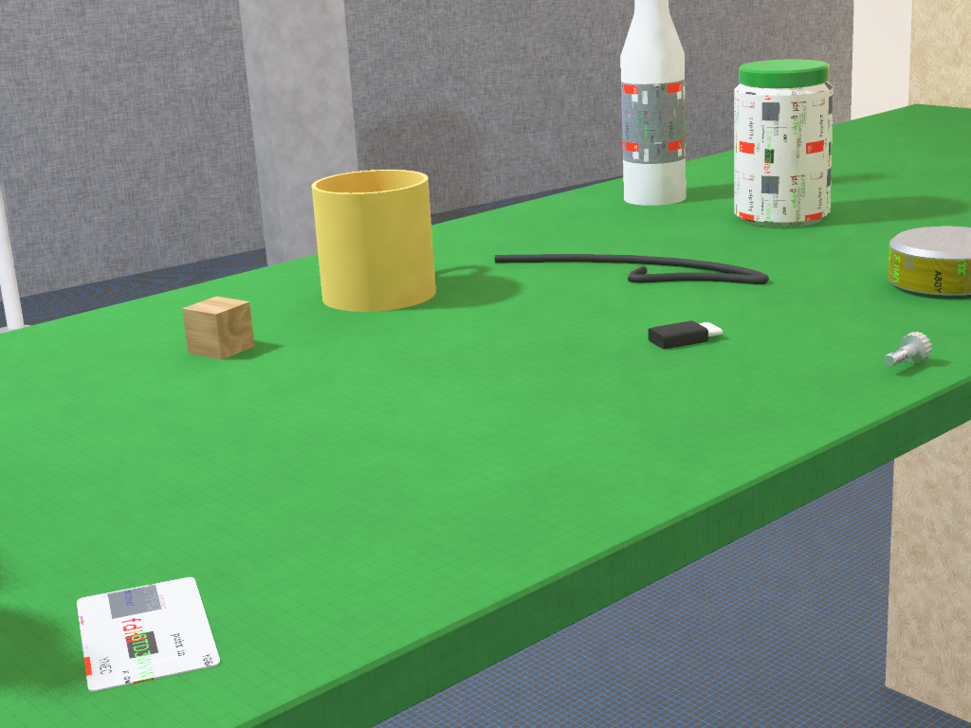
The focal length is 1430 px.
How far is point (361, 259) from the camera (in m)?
1.067
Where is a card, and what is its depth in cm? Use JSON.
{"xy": [145, 634], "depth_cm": 62.5}
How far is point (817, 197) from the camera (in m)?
1.248
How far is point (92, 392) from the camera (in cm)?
93.8
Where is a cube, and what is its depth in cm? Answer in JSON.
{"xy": [218, 327], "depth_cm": 98.2}
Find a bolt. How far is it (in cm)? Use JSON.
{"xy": [910, 350], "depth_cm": 89.2}
